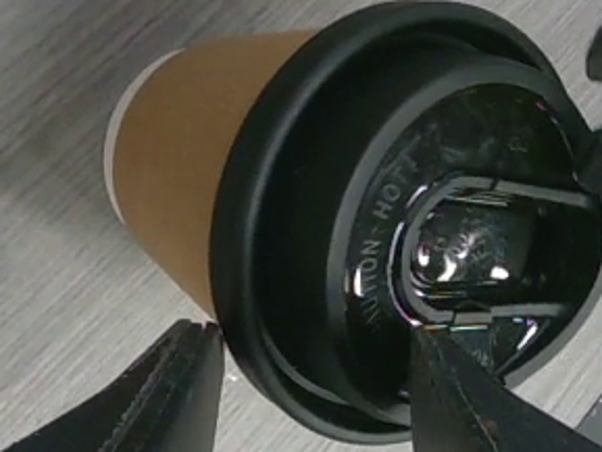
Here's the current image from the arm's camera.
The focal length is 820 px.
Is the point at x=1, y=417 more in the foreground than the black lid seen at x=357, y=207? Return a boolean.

false

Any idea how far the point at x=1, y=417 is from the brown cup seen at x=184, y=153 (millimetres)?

~101mm

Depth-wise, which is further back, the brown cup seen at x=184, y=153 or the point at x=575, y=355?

the point at x=575, y=355

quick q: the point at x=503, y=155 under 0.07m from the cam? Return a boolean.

false

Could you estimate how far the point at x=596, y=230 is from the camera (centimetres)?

~17.1cm

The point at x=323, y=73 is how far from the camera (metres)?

~0.140m

